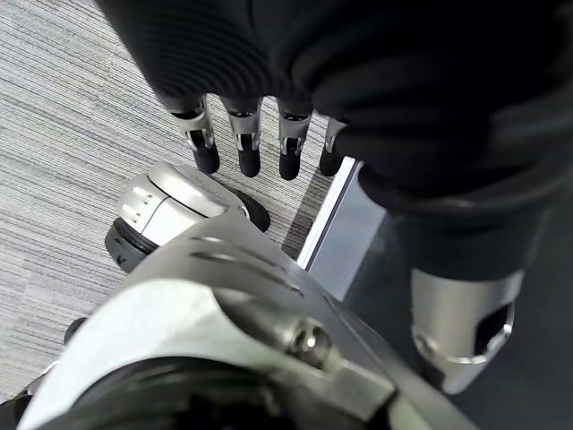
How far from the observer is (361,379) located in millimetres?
64

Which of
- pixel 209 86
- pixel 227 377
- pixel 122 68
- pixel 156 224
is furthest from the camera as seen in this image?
pixel 122 68

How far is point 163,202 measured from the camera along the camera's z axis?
0.721 feet

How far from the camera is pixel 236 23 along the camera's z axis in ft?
0.197

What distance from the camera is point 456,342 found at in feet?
0.252

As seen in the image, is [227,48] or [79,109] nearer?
[227,48]

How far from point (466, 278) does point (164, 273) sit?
78mm

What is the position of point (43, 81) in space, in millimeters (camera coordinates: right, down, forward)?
(-440, -265, 491)

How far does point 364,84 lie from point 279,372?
61mm

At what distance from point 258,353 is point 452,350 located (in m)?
0.055

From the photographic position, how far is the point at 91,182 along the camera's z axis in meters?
0.535

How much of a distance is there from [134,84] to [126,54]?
5.3 cm

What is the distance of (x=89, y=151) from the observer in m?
0.526

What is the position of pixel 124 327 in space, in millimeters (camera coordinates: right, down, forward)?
(-43, 25, 72)

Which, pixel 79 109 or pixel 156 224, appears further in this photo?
pixel 79 109

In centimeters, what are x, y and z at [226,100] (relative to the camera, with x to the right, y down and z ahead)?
(-3.4, -6.6, 14.3)

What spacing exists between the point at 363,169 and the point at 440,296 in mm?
36

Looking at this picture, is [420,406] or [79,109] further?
[79,109]

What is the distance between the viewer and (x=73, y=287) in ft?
1.832

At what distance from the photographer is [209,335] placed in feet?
0.219

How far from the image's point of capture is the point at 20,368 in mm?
561

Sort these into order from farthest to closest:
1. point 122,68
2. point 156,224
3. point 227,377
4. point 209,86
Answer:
point 122,68, point 156,224, point 209,86, point 227,377

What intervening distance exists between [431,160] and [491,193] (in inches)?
0.46
